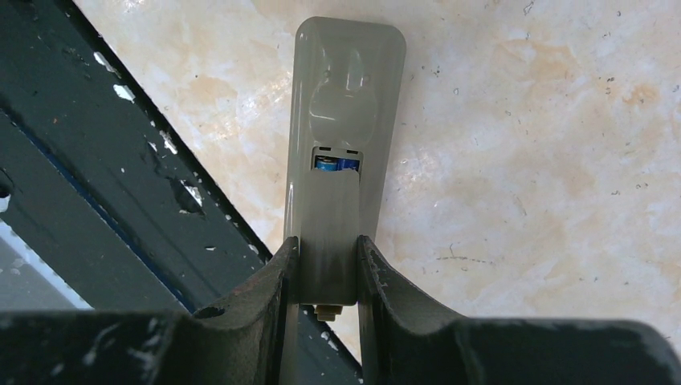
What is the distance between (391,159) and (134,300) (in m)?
0.18

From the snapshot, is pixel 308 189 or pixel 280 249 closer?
pixel 280 249

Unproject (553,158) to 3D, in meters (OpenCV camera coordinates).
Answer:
(0.111, -0.019, 0.179)

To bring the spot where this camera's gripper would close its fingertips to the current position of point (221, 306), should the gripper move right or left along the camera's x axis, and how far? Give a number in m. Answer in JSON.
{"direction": "left", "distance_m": 0.023}

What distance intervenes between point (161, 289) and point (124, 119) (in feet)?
0.34

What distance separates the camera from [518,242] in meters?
0.20

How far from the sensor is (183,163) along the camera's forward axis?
0.19m

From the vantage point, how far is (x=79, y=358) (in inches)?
1.21

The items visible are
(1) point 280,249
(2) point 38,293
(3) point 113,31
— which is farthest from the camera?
(2) point 38,293

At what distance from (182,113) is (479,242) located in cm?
17.7

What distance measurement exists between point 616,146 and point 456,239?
3.67 inches

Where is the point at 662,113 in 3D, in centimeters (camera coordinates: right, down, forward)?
(15.8, -4.0, 16.9)

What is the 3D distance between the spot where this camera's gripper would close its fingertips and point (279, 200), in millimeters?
58

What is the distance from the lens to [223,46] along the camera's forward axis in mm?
168

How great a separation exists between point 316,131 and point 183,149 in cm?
7.9

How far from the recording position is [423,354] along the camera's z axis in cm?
4.6

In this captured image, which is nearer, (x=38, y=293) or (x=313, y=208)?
(x=313, y=208)

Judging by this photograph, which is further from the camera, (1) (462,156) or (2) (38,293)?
(2) (38,293)

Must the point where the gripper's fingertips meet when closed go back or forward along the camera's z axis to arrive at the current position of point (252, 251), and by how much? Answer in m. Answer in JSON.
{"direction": "forward", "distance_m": 0.058}

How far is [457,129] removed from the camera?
0.579 feet

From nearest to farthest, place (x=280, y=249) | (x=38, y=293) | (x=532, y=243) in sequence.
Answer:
1. (x=280, y=249)
2. (x=532, y=243)
3. (x=38, y=293)

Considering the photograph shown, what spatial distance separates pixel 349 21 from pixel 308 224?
0.09 meters

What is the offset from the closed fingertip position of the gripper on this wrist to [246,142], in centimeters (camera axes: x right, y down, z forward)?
(-4.6, -4.8, 3.6)

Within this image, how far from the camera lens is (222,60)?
0.558 feet

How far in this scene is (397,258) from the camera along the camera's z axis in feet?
0.67

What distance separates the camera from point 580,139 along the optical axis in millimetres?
175

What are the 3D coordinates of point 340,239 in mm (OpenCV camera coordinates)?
(0, 18, 141)
